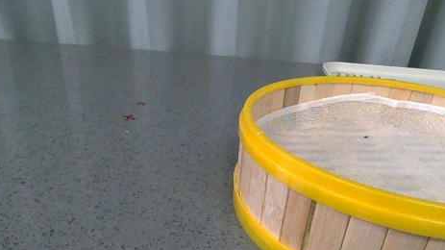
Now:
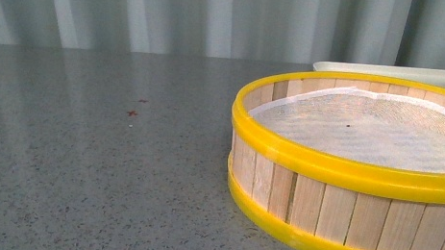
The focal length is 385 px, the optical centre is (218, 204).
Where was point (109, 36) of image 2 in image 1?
[108, 31]
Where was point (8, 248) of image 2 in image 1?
out of view
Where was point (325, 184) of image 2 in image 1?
[349, 216]
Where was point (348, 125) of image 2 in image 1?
[366, 136]
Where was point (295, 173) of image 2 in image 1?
[313, 201]
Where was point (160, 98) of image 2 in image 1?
[159, 100]
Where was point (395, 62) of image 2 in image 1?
[409, 61]
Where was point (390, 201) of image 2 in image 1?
[427, 239]
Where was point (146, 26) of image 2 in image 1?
[147, 22]
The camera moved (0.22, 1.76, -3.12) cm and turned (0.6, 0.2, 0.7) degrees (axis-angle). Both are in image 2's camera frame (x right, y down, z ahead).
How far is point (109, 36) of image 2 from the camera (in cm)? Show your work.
In image 1: (108, 31)
Lens distortion: small
Corrected for the turn = (108, 31) rotated by (-0.6, -0.2, -0.7) degrees = (105, 37)
Disparity in x = 105 − 109 = -4 px, too small to triangulate
Depth by eye ≈ 73.6 cm
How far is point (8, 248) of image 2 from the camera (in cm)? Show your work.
In image 1: out of view, so can't triangulate
Depth by eye ≈ 22.7 cm
